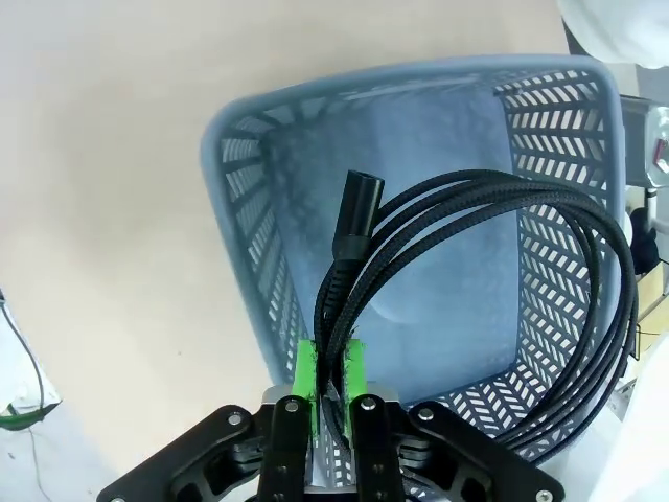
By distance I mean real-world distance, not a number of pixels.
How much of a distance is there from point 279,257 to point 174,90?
15.1 centimetres

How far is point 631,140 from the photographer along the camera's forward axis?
846mm

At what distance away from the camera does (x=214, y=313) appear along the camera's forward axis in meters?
0.312

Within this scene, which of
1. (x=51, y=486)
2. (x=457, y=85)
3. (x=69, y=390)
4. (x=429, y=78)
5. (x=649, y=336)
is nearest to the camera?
(x=429, y=78)

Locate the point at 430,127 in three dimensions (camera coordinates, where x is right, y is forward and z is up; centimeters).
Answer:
(7.4, 27.3, 10.2)

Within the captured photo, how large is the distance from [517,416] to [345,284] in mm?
288

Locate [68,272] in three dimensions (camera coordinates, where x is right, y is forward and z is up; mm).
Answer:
(-242, 283, -12)

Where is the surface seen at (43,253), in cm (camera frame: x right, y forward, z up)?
(-26.9, 27.4, 0.5)

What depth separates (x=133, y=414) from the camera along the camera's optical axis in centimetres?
34.4

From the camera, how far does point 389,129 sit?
0.270 metres

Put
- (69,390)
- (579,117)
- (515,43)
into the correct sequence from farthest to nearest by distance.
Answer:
(69,390) → (515,43) → (579,117)

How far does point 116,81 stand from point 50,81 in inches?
2.74

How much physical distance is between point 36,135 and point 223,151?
0.231 m

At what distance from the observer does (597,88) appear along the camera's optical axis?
0.527 feet

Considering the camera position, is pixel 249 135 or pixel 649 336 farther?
pixel 649 336

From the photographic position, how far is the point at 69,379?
322 millimetres

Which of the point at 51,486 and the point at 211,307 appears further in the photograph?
the point at 51,486

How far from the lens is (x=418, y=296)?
32.3 cm

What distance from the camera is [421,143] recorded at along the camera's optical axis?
0.277 metres

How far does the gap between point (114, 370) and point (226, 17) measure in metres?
0.336

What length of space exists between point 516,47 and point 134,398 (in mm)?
494

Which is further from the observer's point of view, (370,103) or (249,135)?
(370,103)

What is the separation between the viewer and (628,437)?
502mm
